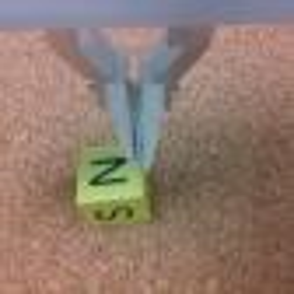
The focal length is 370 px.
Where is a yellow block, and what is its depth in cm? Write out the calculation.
Pixel: (110, 190)
Opposite edges: (113, 148), (113, 222)
Span in the image = 222 - 148 = 74 px
Actual span ≈ 4.1 cm
Depth = focal length * actual span / span in the image = 370 * 4.1 / 74 = 20.5 cm
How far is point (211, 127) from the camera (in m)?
0.25
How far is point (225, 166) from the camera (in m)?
0.23
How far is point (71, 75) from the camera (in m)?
0.29
